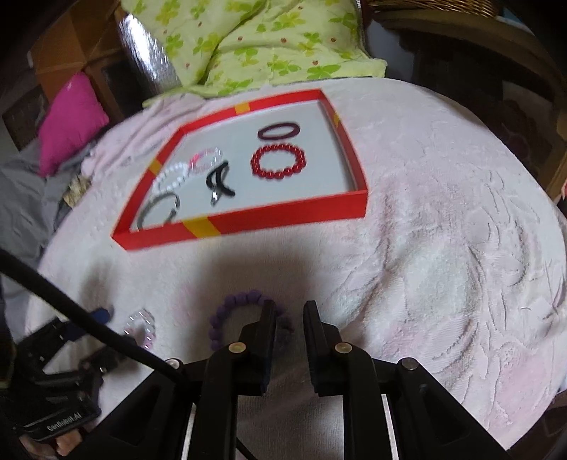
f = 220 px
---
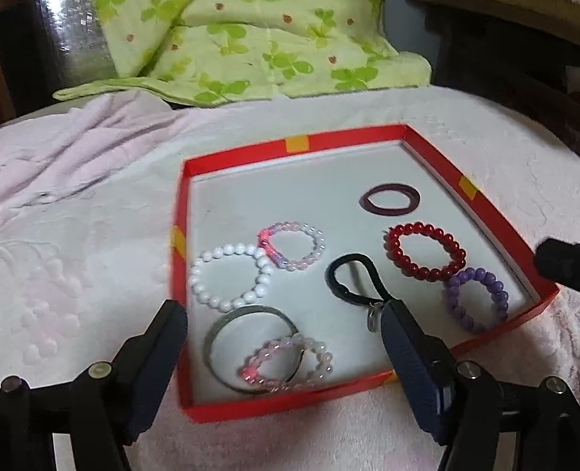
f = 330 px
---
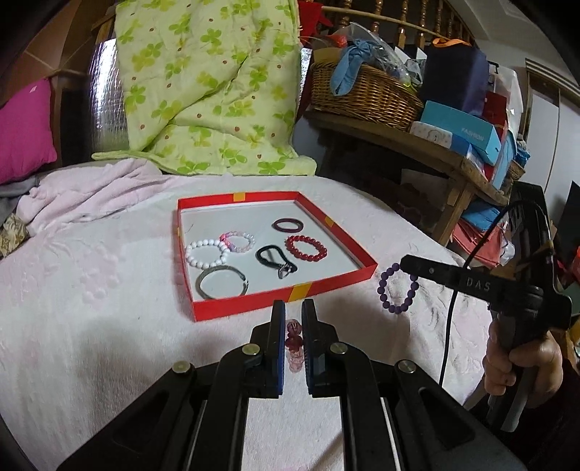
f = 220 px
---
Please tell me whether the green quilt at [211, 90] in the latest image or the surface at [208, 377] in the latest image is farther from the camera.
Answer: the green quilt at [211, 90] in the latest image
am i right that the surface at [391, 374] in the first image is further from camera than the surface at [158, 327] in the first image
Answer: no
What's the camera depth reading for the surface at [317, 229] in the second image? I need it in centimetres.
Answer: 27 centimeters
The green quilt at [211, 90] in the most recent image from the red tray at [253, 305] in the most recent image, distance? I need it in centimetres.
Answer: 86 centimeters
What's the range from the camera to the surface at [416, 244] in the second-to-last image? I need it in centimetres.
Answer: 26 centimeters
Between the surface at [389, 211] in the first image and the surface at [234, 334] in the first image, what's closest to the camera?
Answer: the surface at [234, 334] in the first image
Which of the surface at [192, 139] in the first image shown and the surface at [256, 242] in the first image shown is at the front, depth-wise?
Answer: the surface at [256, 242] in the first image shown
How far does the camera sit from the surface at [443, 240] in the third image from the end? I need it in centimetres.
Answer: 15 centimeters
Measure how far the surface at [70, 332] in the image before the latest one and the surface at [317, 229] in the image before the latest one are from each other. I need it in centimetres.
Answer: 23 centimeters
